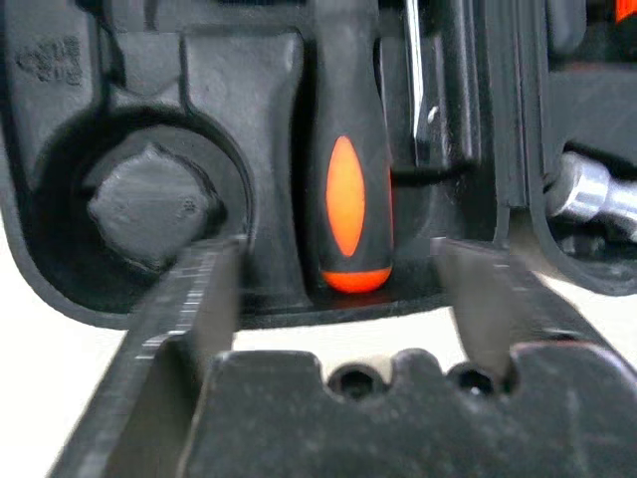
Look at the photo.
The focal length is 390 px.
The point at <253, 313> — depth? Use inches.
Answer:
4.3 inches.
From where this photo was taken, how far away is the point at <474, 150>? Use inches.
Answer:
4.8 inches.
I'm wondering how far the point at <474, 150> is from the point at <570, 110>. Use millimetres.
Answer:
38 millimetres.
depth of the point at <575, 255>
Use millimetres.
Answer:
132 millimetres.
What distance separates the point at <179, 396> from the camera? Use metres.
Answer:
0.068 metres.
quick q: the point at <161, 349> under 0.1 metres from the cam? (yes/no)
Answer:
Yes.
